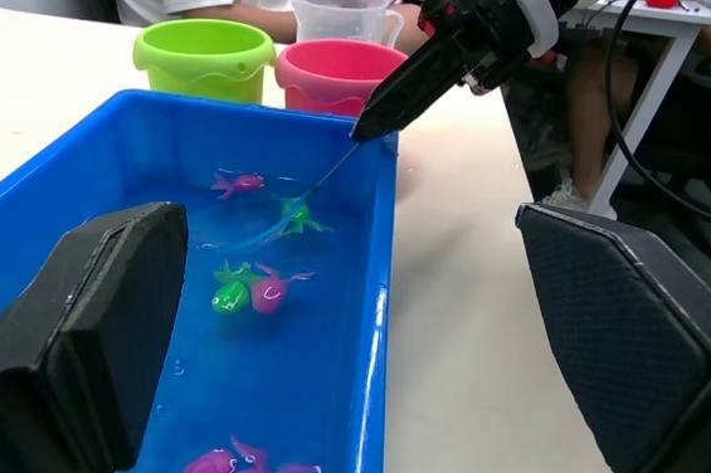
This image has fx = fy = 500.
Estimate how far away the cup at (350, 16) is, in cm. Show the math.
Actual size ≈ 11.4 cm
Edge pixels: (295, 13), (403, 19)
Size in the image = √((403 − 295)² + (19 − 13)²) = 108 px
Depth = focal length × actual size ÷ size in the image = 500 × 11.4 ÷ 108 = 52.8 cm
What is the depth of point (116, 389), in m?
0.06
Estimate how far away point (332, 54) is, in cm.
44.4
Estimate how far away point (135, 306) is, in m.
0.07
